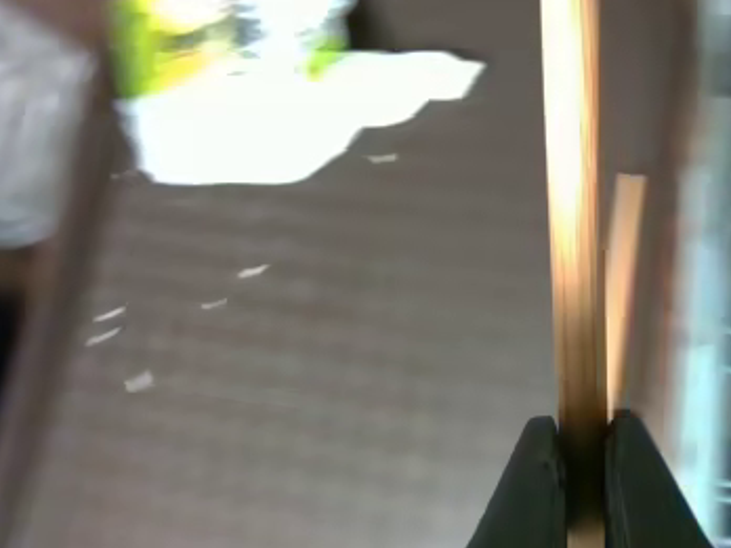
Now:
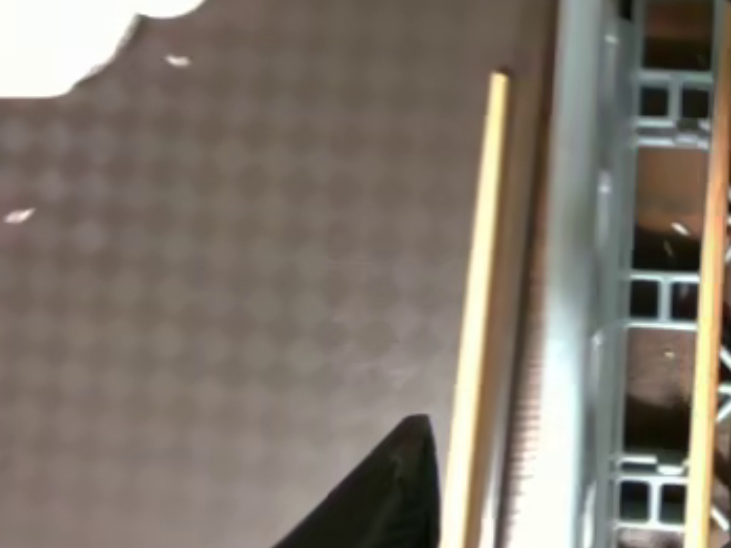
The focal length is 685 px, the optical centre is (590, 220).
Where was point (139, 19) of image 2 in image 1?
[363, 129]
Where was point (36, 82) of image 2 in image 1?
[281, 171]
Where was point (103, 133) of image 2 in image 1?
[324, 210]
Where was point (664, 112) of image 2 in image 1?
out of view
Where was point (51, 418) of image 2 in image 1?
[257, 434]
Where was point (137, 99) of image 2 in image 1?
[352, 186]
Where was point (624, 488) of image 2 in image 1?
[729, 513]
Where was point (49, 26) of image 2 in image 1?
[303, 130]
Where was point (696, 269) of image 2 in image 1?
out of view
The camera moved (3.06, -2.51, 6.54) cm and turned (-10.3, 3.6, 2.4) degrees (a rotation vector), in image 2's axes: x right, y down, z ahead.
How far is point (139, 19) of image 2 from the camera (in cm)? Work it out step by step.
Match in image 1: (363, 129)
Lens distortion: small
Corrected for the turn = (363, 129) rotated by (10.3, -3.6, -2.4) degrees = (297, 7)
Parallax in x = 297 − 139 = 158 px
Pixels from centre = 297 − 590 = -293 px
Depth = (focal length × move right − pixels from centre × move ahead) / parallax = (685 × 3.06 − (-293) × 6.54) / 158 = (2096.1 − (-1916.22)) / 158 = 4012.32 / 158 = 25.4 cm
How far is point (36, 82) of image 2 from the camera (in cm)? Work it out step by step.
Match in image 1: (281, 171)
Lens distortion: too large to triangulate
Depth by eye ≈ 25.2 cm
